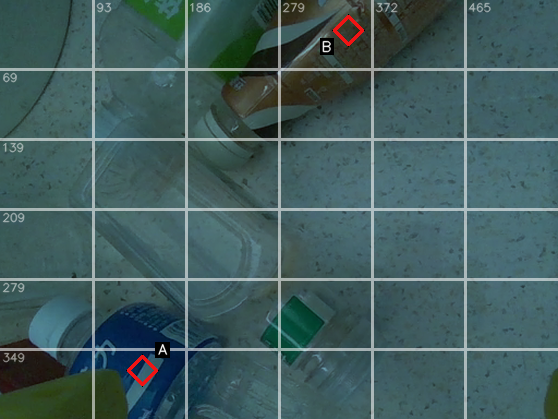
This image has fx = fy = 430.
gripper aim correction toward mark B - Right by 0.007 m; up by 0.068 m
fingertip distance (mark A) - 0.129 m
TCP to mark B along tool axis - 0.134 m
